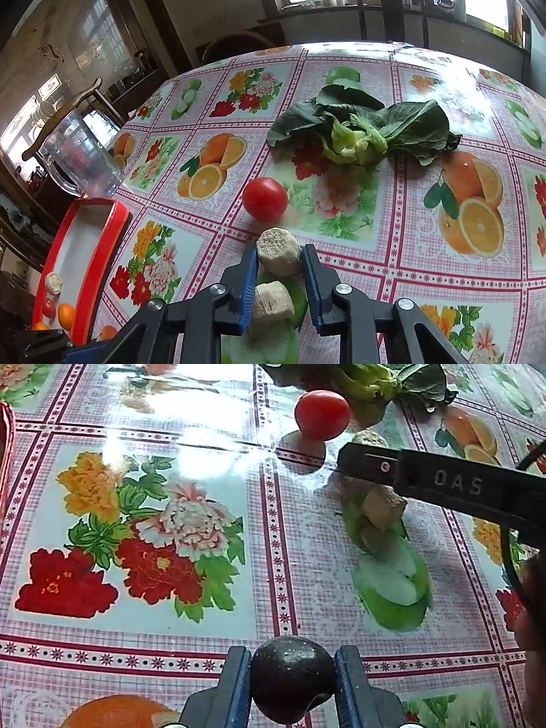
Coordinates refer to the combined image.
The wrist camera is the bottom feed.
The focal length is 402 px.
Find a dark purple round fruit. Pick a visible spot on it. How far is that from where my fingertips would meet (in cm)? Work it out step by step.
Where the fingertips would meet: at (290, 659), depth ≈ 13.1 cm
Dark purple round fruit: at (292, 677), depth ≈ 11.4 cm
Ahead = object depth - fingertip depth = 11.4 - 13.1 = -1.7 cm
Right of the fingertips ≈ 0.0 cm
Down from the fingertips ≈ 0.2 cm
Straight-line distance = sqrt(ahead^2 + right^2 + down^2) = sqrt((-1.7)^2 + 0.0^2 + 0.2^2) = 1.7 cm
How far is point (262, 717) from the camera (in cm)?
13.8
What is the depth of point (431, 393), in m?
0.32
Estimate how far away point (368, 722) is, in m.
0.08
